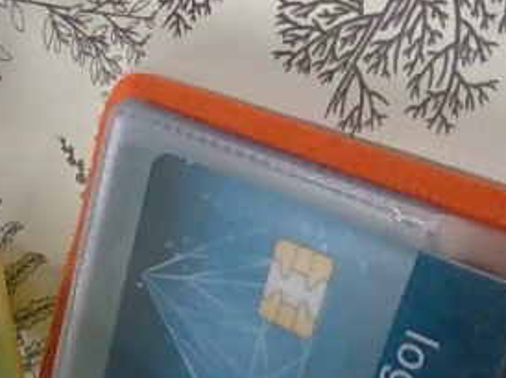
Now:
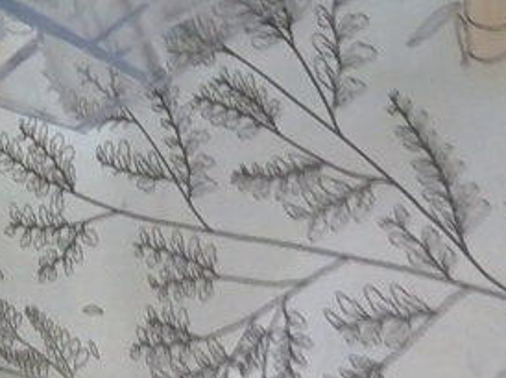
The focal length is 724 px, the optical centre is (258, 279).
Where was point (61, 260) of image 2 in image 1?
out of view
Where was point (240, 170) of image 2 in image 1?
out of view
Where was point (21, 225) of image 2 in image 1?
out of view
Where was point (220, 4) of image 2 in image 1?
out of view
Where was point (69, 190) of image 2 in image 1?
out of view
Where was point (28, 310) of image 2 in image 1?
out of view
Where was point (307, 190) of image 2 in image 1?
out of view
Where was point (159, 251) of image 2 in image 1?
out of view
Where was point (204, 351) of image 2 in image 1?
out of view
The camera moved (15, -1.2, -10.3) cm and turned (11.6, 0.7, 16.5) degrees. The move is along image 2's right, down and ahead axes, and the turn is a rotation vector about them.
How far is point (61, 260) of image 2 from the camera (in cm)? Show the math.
Match in image 1: out of view, so can't triangulate
Depth ≈ 15.0 cm
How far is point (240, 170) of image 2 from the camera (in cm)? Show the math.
Match in image 1: out of view, so can't triangulate
Depth ≈ 12.9 cm
